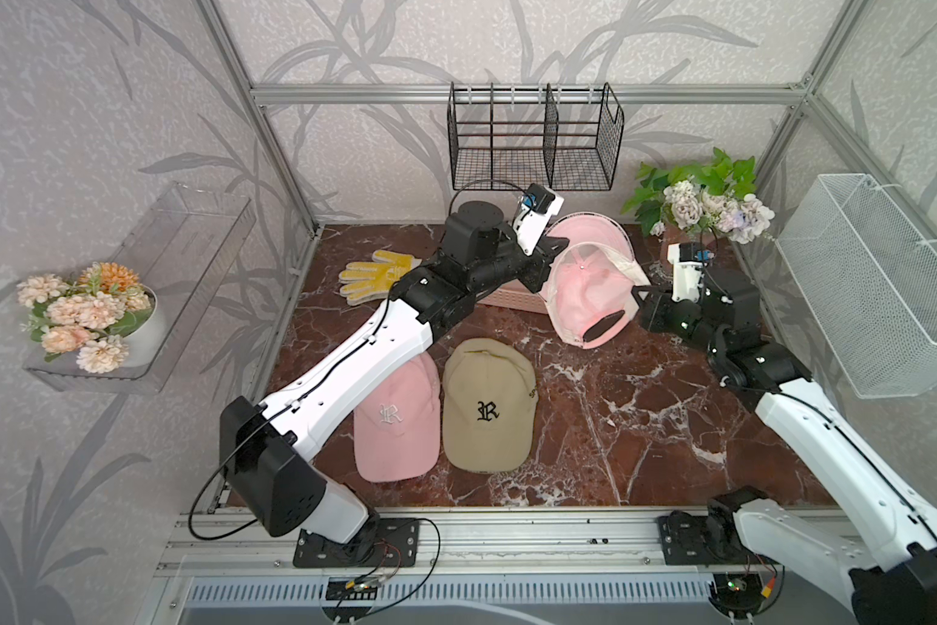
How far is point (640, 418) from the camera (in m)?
0.894
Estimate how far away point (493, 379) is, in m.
0.845
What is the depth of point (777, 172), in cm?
110.0
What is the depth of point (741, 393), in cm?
54.8
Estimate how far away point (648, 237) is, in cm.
91.1
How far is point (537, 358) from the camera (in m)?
0.978
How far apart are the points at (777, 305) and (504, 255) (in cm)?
85.2
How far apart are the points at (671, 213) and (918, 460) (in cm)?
56.7
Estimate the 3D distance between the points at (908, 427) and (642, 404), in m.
0.429
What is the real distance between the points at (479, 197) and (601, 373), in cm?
56.1
